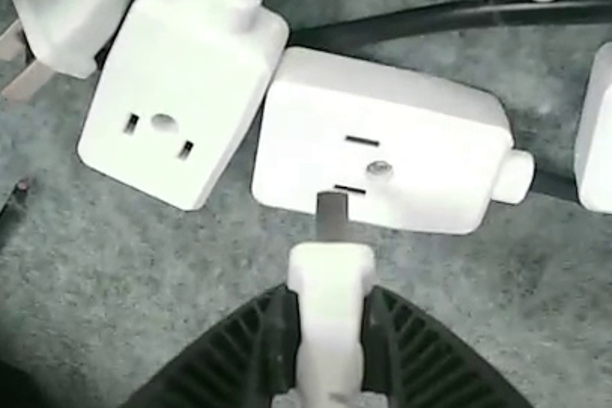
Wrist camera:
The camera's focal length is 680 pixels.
Q: How much jaw opening does the white outlet block require?
(A) 0.015 m
(B) 0.035 m
(C) 0.023 m
(D) 0.010 m
A: B
Q: Give me the depth of the white plug.
(A) 0.189 m
(B) 0.122 m
A: B
Q: What would a ruler say the white outlet block is, lengthwise?
(A) 0.059 m
(B) 0.120 m
A: A
